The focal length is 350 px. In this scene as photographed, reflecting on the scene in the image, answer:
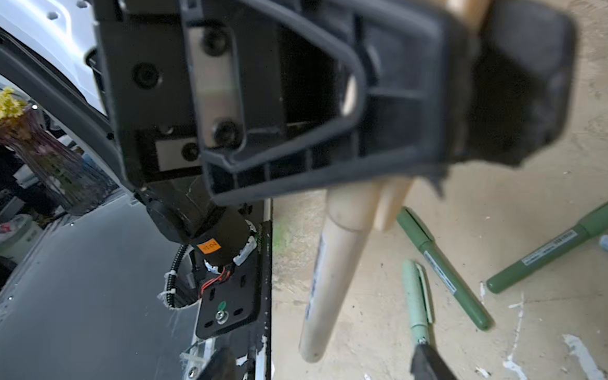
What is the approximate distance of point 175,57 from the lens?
102mm

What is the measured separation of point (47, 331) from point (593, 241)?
665 millimetres

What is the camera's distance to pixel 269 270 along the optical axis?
1.320ft

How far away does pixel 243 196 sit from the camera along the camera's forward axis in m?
0.091

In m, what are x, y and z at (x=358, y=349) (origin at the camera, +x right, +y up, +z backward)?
(0.045, -0.119, -0.290)

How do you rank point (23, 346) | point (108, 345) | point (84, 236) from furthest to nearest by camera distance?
point (84, 236)
point (23, 346)
point (108, 345)

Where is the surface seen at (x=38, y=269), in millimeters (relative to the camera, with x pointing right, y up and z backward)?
(-508, -139, -710)

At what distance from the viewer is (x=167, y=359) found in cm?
38.3

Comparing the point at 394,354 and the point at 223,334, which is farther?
the point at 223,334

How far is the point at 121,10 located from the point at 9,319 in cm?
73.2

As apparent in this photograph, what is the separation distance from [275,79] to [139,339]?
1.402 feet

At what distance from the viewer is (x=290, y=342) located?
1.073 ft

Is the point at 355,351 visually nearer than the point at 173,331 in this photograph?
Yes

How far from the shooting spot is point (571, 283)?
0.243 meters

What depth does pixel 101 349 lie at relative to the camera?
45.0 centimetres

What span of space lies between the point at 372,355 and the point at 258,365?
4.26 inches

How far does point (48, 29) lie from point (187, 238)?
0.701ft

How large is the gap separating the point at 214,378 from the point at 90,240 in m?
0.711

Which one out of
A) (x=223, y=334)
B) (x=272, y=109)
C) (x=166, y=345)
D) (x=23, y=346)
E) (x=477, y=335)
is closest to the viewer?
(x=272, y=109)

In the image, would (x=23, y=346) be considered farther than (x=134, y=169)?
Yes

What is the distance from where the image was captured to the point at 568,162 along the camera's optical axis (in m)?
0.303

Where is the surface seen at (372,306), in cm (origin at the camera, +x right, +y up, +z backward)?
(6.0, -9.3, -30.8)

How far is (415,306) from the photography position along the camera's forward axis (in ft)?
0.906
